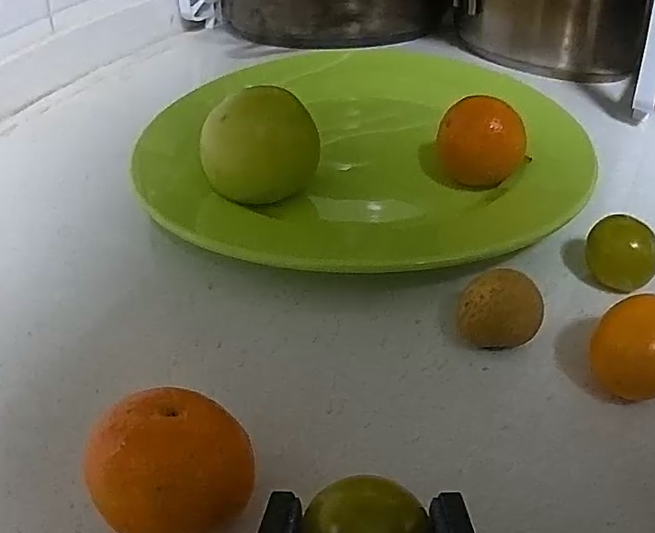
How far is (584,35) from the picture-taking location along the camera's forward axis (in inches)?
13.90

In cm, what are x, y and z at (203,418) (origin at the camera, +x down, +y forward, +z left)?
(3.5, 12.7, 2.9)

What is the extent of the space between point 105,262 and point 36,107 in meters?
0.25

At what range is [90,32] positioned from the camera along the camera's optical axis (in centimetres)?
42.2

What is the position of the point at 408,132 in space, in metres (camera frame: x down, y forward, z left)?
(-0.071, 0.292, -0.041)

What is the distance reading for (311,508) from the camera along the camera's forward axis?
0.11 meters

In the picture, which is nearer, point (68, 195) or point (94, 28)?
point (68, 195)

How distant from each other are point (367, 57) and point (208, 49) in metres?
0.17

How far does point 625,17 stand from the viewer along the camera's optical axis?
1.123 ft

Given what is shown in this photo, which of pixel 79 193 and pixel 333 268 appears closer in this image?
pixel 333 268

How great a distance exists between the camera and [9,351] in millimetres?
192

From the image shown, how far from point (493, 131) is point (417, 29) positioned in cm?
24.8

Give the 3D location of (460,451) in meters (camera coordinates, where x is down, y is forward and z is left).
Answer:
(0.052, 0.151, -0.038)

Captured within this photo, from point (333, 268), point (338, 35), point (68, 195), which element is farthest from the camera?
point (338, 35)

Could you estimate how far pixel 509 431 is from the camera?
0.507 feet

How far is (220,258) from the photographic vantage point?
0.734ft

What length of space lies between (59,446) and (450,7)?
1.432 ft

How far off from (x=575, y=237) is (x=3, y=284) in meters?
0.25

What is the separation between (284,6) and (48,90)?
198mm

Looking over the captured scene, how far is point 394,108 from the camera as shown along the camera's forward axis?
317 mm

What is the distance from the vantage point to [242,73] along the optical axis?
335 mm

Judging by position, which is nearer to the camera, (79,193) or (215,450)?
(215,450)

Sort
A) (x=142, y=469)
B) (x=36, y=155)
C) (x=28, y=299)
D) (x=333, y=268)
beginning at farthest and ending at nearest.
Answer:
(x=36, y=155) > (x=28, y=299) > (x=333, y=268) > (x=142, y=469)
